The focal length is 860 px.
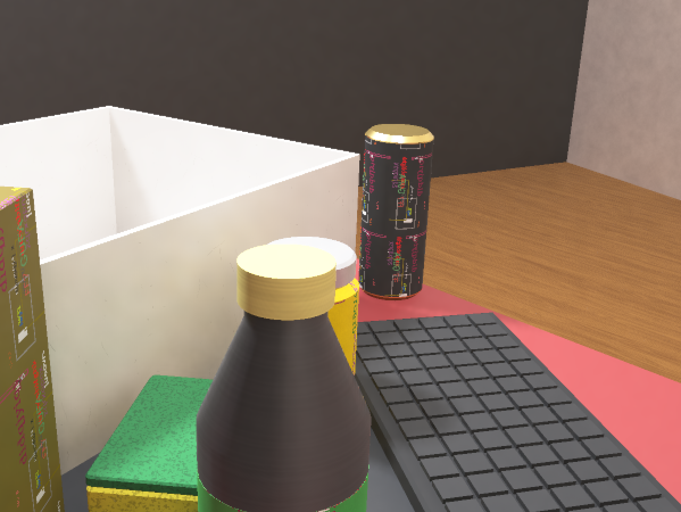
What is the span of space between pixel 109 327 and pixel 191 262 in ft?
0.221

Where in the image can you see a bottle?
(283, 452)

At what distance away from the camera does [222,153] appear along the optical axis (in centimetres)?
71.4

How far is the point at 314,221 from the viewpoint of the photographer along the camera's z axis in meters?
0.614

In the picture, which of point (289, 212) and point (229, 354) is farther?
point (289, 212)

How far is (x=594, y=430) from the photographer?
0.483 metres

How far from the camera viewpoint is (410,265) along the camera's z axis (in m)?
0.683

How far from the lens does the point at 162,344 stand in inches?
19.78

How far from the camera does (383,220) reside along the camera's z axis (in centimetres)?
66.8

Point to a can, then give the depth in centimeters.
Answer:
(395, 211), 66.3 centimeters

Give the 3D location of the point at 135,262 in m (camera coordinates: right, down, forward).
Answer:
(-0.110, 0.003, 0.470)

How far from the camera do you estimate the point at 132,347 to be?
48.2 centimetres

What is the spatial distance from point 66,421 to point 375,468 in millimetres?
165

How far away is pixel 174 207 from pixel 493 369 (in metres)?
0.343

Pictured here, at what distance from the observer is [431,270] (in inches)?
115.42

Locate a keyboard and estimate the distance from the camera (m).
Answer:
(534, 486), 0.431 m

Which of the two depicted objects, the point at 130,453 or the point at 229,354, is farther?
the point at 130,453

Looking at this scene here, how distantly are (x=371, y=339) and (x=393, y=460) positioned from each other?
0.131 m

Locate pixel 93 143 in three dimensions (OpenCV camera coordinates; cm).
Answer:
(-21.5, -9.8, 76.4)

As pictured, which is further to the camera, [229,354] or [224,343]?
[224,343]
